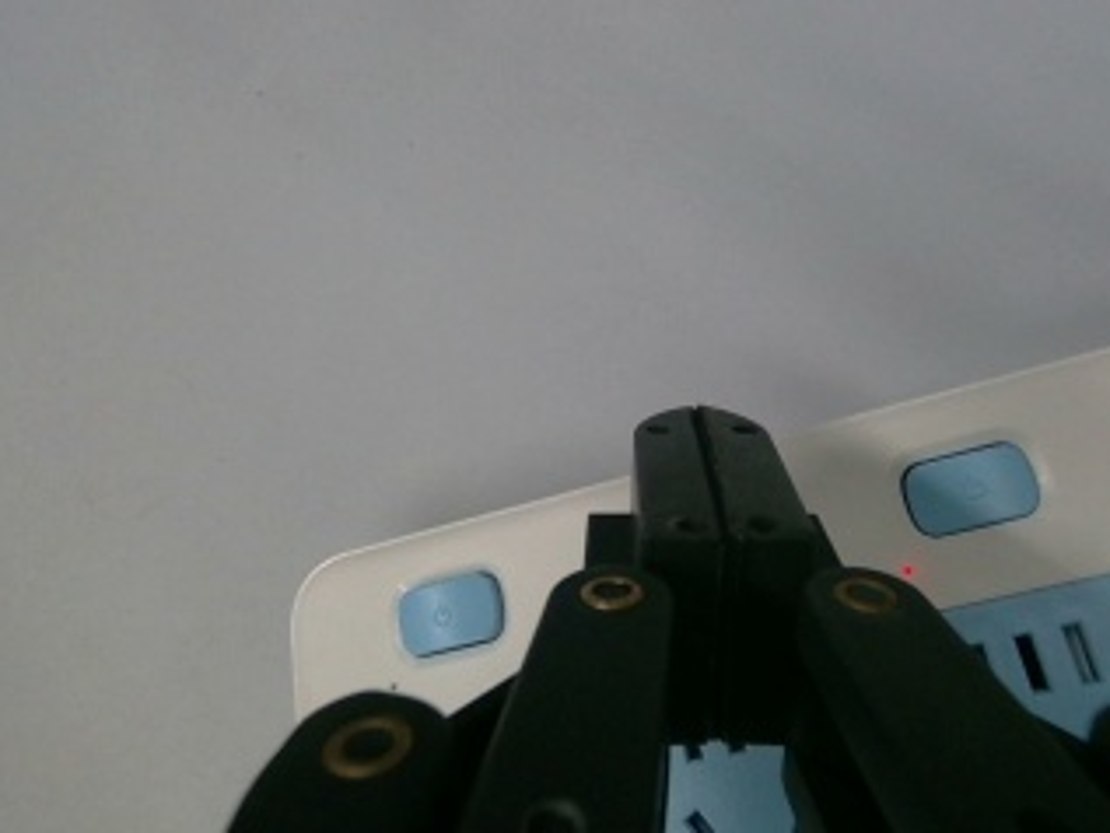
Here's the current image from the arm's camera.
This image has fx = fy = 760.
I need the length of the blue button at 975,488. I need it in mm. Best guess, 18 millimetres.
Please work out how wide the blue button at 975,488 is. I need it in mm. Probably around 11 millimetres.
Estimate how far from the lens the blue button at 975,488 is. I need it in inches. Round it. Depth: 4 inches.
